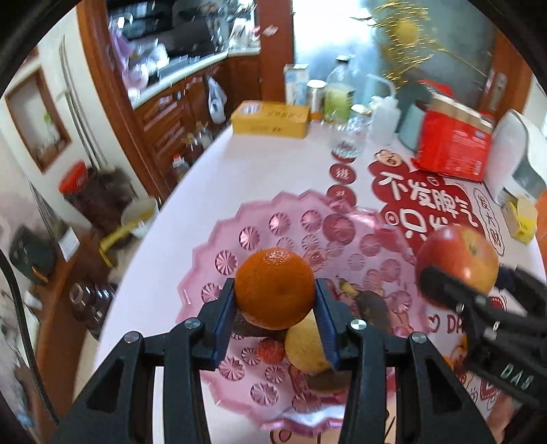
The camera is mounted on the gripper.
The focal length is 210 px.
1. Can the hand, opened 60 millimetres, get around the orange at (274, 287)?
Yep.
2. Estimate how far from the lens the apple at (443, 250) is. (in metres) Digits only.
0.099
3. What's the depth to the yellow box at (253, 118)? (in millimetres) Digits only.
444
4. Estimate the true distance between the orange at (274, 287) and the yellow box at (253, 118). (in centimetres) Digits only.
45.6
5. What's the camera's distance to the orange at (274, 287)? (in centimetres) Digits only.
10.0
